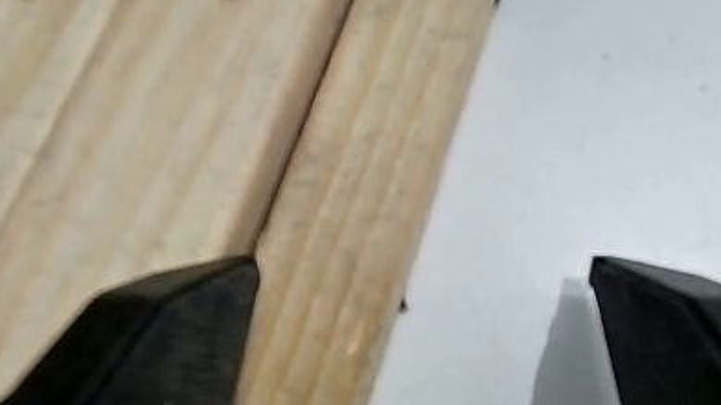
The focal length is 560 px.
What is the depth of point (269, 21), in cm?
10.9
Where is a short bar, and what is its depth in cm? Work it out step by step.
Pixel: (361, 210)
Edges: (269, 214), (413, 260)
Span in pixels = sqrt((413 - 269)**2 + (260 - 214)**2) = 151 px
Actual span ~ 2.9 cm
Distance from the camera = focal length * actual span / span in pixels = 560 * 2.9 / 151 = 10.8 cm
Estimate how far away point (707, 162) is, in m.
0.110
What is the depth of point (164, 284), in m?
0.073
